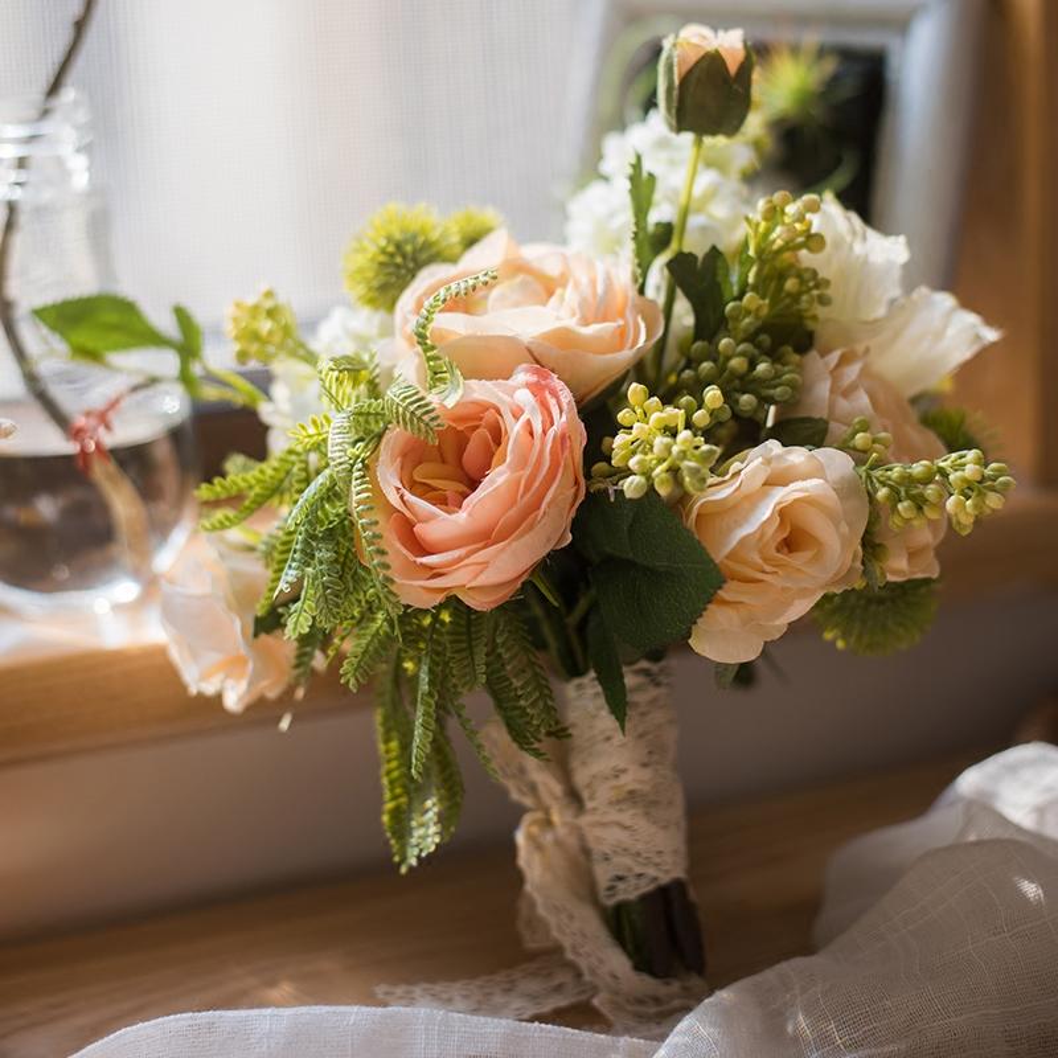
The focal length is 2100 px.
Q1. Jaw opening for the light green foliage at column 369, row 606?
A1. ~7.3 cm

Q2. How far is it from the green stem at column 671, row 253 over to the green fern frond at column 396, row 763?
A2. ~17.6 cm

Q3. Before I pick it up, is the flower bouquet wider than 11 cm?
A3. yes

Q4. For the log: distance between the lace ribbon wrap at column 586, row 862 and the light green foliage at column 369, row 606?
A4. ~14.7 cm

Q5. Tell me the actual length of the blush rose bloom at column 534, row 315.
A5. ~7.4 cm

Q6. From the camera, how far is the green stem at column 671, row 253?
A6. ~64.4 cm

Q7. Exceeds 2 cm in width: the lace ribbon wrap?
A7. yes

